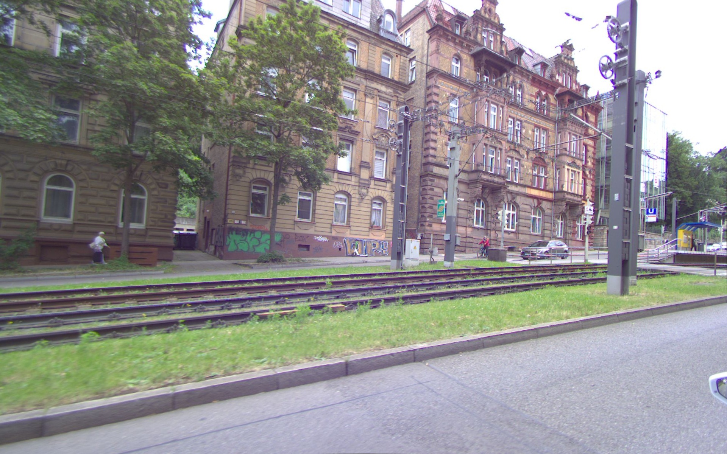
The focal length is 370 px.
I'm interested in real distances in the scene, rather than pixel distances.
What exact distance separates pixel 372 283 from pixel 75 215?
52.5 feet

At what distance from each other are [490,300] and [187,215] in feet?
130

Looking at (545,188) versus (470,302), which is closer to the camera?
(470,302)

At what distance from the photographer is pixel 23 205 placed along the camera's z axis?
1697 centimetres

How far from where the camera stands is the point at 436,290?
858 centimetres

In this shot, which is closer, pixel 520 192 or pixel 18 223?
pixel 18 223

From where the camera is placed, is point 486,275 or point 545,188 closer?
point 486,275

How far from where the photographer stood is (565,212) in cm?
4049

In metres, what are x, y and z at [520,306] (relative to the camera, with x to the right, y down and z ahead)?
(2.86, 1.37, 6.93)

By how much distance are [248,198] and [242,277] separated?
11.7 m

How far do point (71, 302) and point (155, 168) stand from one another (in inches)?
446

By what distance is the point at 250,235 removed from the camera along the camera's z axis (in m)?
22.3

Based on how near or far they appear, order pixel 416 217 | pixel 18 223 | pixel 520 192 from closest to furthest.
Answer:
pixel 18 223 < pixel 416 217 < pixel 520 192

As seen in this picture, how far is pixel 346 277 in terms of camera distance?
11.9 m

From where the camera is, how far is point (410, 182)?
31.5 metres

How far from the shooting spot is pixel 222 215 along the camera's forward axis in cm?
2235

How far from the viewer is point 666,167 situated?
180 feet

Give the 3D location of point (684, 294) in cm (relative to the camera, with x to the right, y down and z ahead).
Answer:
(714, 141, 835)

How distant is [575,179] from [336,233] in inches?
1143

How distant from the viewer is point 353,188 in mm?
26241

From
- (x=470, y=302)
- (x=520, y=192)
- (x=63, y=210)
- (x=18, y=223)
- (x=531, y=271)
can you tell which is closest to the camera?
(x=470, y=302)

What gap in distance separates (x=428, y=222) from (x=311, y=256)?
11.1 metres

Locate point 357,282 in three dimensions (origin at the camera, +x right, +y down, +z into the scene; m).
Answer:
(-0.26, 1.50, 11.04)
